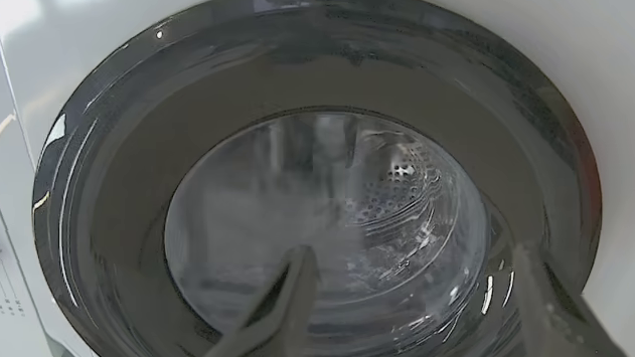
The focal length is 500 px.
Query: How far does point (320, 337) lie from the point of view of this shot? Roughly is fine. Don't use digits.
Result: fifty-six centimetres
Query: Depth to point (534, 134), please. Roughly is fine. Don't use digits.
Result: thirty-six centimetres
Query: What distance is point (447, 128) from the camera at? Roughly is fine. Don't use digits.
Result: thirty-seven centimetres
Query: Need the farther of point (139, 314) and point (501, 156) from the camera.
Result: point (139, 314)
